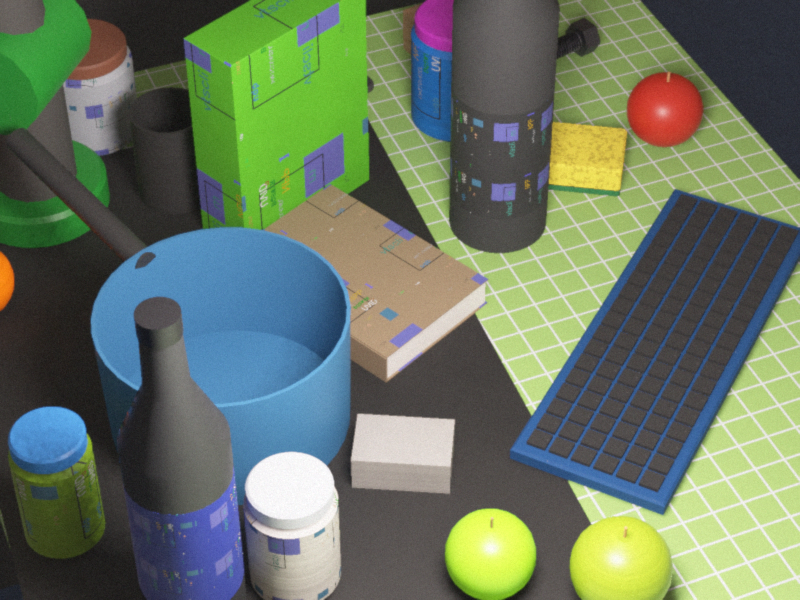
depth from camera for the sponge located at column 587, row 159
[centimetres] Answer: It's roughly 172 centimetres from the lens.
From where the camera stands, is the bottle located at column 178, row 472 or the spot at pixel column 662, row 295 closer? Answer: Pretty sure it's the bottle located at column 178, row 472.
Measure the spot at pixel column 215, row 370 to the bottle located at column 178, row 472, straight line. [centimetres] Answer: Looks like 33 centimetres.
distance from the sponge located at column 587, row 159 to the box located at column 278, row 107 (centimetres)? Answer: Estimated: 30 centimetres.
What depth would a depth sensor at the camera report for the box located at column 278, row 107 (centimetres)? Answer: 159 centimetres from the camera.
